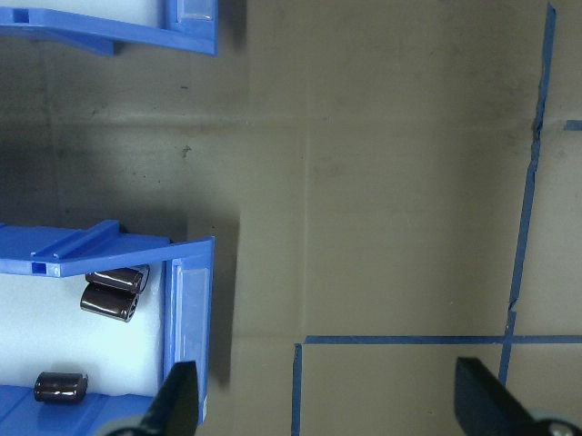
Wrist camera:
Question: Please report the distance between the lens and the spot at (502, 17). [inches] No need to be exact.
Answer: About 16 inches

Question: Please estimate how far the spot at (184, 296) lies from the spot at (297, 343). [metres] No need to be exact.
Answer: About 0.15 metres

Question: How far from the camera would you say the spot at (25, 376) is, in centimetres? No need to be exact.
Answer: About 45 centimetres

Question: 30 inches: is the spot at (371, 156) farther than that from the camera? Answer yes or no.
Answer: No

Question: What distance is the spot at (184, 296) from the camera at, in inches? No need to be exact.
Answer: About 15 inches

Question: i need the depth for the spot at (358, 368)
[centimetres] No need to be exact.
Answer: About 48 centimetres

